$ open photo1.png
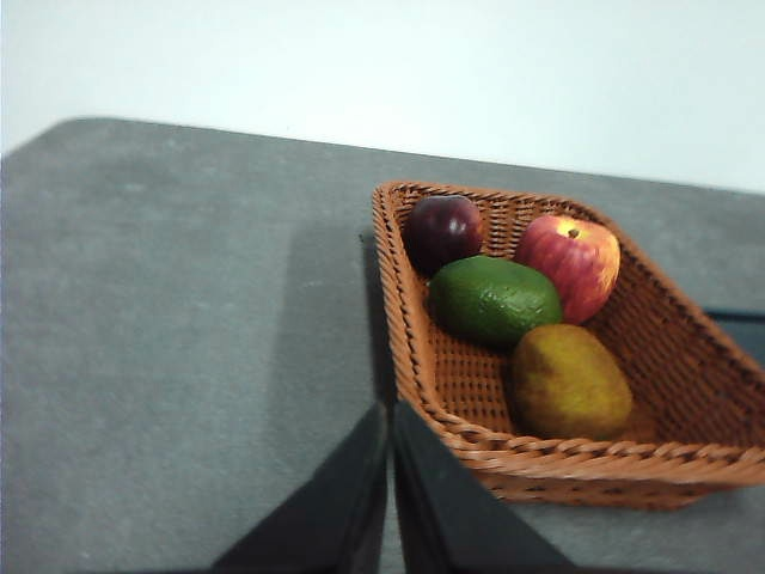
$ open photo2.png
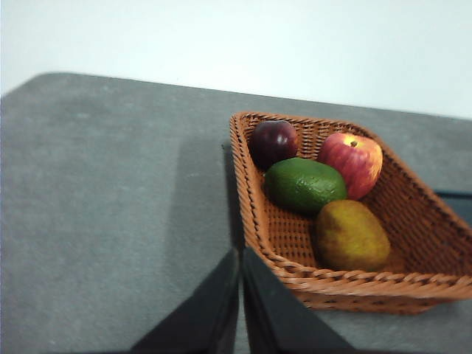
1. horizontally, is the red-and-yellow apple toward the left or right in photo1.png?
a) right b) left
a
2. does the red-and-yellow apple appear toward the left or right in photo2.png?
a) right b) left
a
